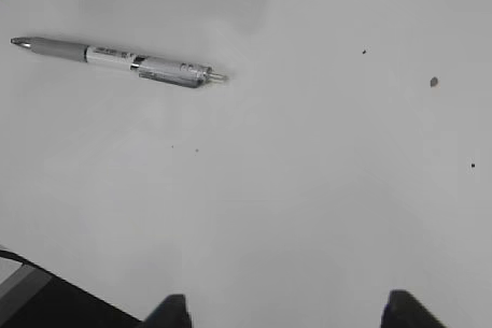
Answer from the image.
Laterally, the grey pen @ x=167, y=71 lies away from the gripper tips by 73 millimetres to the left.
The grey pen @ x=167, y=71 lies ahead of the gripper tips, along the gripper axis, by 266 millimetres.
